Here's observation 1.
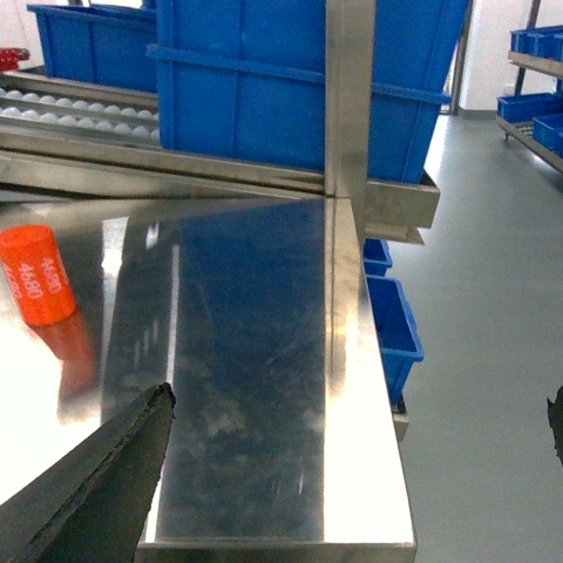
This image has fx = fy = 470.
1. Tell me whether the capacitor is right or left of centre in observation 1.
Left
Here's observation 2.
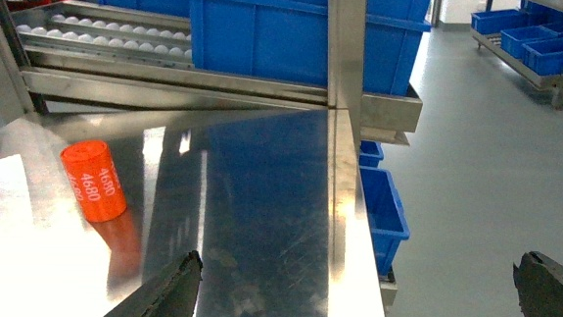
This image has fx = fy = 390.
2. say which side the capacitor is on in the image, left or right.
Left
